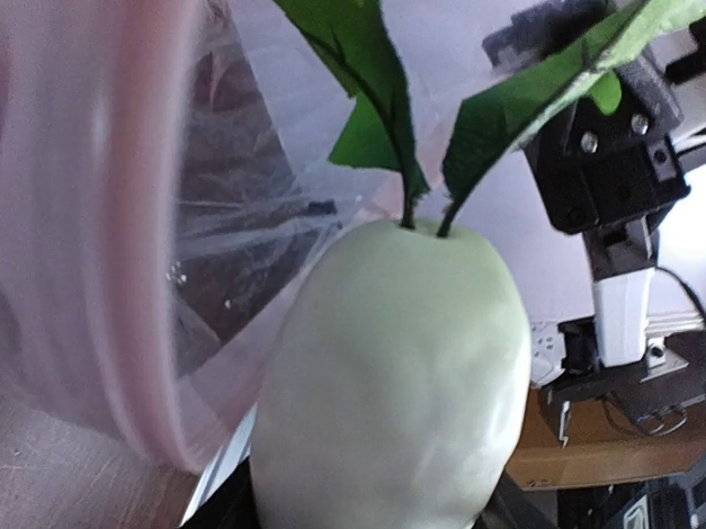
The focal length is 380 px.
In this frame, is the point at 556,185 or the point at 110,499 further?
the point at 110,499

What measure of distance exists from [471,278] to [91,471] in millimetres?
272

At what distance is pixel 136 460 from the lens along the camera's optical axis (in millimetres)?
226

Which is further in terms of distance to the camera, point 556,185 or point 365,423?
point 556,185

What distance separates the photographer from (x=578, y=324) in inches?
16.01

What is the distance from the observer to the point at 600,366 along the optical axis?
365 millimetres

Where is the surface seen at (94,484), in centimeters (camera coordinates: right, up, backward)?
(-17.8, -14.8, -18.6)

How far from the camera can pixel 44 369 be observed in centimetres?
17.4

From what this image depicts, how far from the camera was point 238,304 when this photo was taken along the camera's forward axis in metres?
0.364

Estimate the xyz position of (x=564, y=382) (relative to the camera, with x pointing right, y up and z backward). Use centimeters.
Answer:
(25.1, -13.9, -38.7)

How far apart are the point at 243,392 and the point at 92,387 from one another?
0.572ft

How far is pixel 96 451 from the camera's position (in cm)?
19.6

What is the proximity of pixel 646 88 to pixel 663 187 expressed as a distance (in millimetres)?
51

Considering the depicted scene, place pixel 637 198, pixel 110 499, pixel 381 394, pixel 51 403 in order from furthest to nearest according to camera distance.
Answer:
1. pixel 110 499
2. pixel 51 403
3. pixel 637 198
4. pixel 381 394

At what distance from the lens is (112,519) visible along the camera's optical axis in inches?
7.48

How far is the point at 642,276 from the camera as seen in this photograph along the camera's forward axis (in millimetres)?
249

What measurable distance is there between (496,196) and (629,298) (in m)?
0.290

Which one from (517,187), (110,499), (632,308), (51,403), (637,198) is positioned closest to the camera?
(637,198)

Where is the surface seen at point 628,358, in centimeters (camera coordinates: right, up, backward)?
(30.8, -10.3, -33.7)

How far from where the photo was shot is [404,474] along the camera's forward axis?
0.173 feet

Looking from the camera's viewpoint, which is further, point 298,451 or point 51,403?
point 51,403

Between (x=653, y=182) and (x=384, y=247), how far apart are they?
0.435ft

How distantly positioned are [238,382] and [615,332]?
0.384 metres
